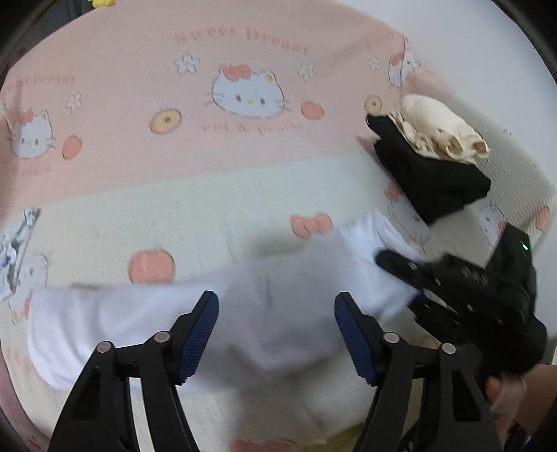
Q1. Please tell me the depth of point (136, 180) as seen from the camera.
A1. 0.271 m

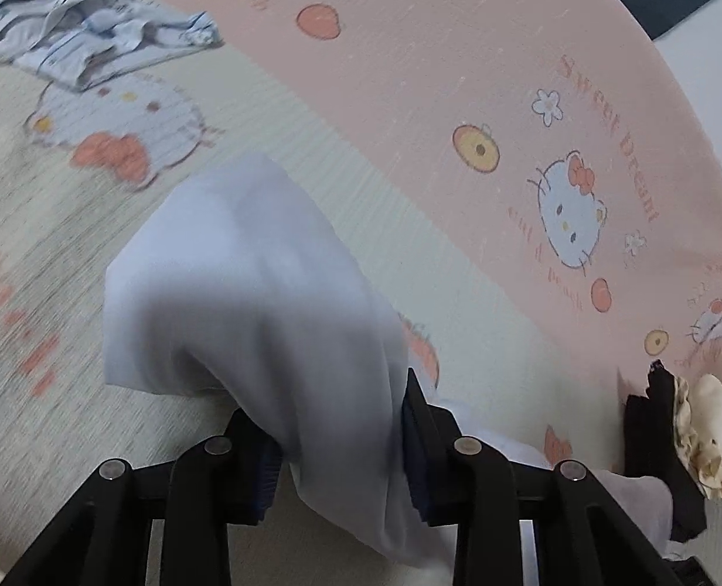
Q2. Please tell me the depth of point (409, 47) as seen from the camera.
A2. 0.351 m

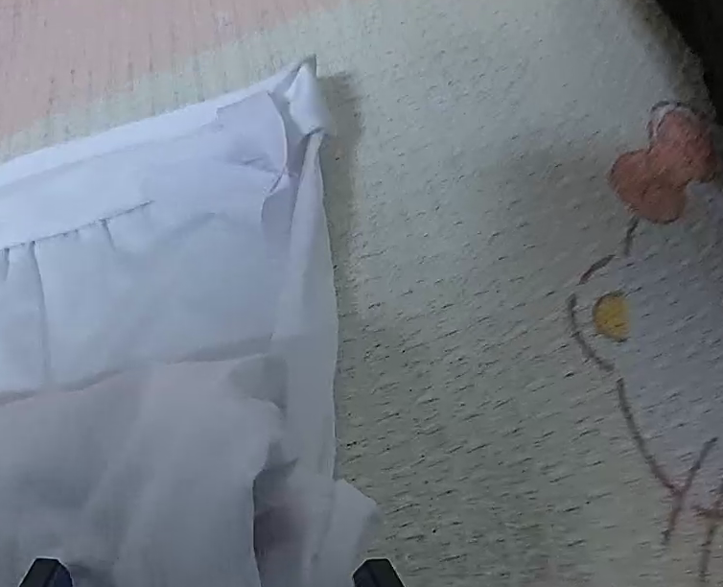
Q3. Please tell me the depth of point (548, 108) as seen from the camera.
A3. 0.176 m

